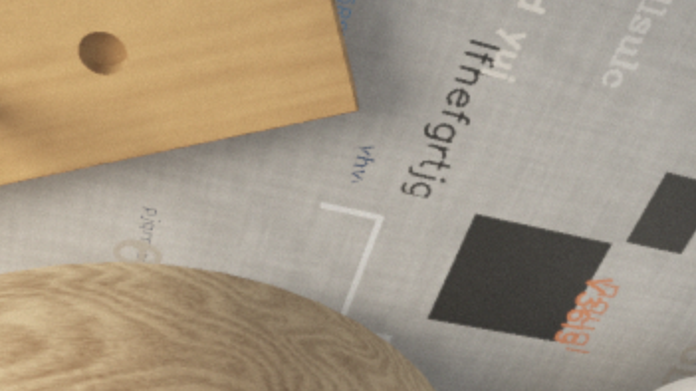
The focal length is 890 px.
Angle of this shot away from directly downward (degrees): 34
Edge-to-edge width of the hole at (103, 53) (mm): 9
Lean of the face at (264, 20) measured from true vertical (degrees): 90
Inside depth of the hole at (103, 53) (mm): 4
